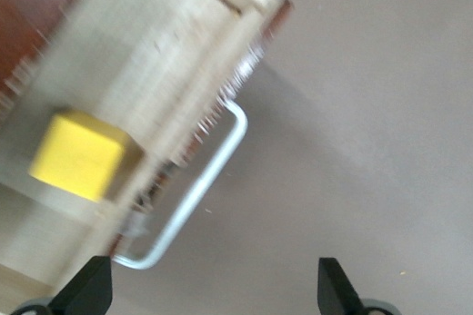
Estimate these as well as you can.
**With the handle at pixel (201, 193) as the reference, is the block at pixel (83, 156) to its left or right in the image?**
left

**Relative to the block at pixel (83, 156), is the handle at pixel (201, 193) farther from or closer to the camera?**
farther

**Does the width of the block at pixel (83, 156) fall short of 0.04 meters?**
No.

